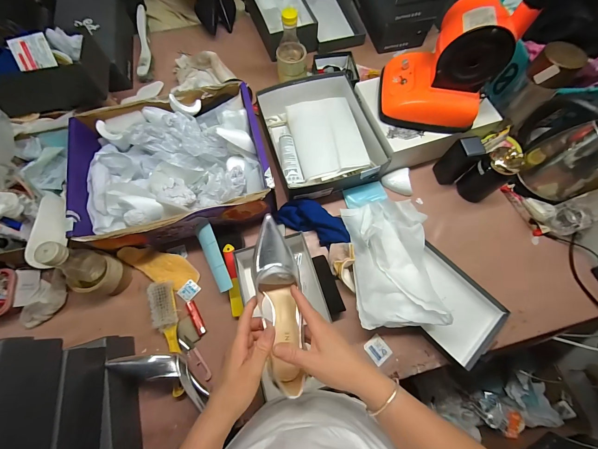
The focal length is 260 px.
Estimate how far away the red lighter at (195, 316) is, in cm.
58.2
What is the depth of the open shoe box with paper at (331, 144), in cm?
70.7
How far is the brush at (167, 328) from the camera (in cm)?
55.7
